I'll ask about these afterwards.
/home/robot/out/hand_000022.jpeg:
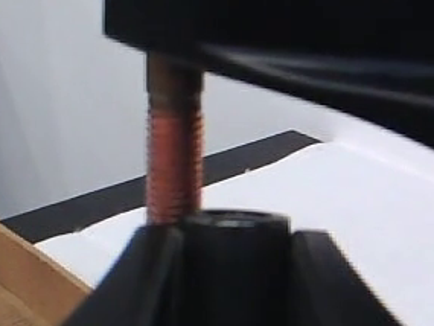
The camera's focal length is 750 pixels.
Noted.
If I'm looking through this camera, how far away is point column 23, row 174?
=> ~141.8 centimeters
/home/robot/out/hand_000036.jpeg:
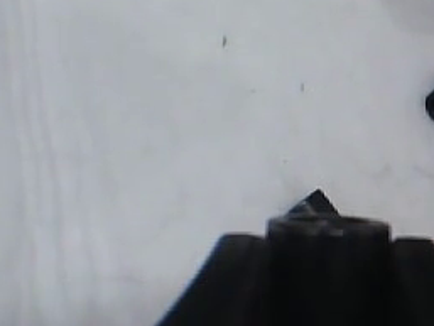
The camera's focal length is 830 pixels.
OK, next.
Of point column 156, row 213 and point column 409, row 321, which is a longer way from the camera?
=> point column 156, row 213
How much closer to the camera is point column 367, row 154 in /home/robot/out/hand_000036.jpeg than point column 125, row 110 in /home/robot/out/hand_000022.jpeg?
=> 83.3 centimeters
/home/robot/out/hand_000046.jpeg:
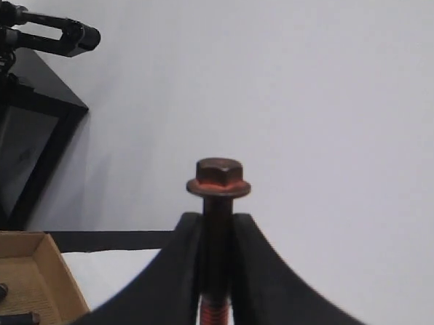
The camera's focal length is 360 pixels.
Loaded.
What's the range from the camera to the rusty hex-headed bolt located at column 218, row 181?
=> ~10.5 centimeters
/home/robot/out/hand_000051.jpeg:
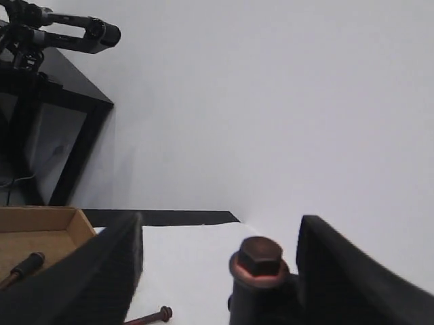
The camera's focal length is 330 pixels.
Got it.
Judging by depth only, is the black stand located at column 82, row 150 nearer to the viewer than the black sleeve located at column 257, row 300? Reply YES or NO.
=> NO
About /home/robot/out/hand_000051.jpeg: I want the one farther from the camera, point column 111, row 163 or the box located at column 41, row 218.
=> point column 111, row 163
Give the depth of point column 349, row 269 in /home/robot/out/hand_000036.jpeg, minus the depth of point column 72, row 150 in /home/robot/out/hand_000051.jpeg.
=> -134.3 centimeters
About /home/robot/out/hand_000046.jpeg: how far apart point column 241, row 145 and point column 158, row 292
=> ~85.2 centimeters
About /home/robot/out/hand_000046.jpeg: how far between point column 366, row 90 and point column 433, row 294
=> ~39.6 centimeters
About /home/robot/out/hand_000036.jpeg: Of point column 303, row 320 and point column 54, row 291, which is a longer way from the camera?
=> point column 54, row 291
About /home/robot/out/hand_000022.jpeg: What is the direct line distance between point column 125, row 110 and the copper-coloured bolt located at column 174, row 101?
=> ~106.8 centimeters
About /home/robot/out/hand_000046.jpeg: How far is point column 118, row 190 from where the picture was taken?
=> ~120.1 centimeters
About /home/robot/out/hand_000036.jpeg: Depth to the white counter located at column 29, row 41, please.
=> ~30.6 centimeters
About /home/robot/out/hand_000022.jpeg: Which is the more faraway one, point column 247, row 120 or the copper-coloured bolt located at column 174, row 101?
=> point column 247, row 120
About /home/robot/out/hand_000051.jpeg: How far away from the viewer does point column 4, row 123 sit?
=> ~212.3 centimeters
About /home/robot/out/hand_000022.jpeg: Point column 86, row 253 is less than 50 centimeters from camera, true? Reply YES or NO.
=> NO
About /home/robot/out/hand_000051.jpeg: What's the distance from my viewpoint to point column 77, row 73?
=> ~157.3 centimeters
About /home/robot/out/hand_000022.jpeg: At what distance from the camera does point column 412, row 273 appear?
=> ~64.5 centimeters
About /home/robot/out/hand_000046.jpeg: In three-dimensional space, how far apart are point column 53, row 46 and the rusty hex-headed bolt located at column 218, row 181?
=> ~112.3 centimeters
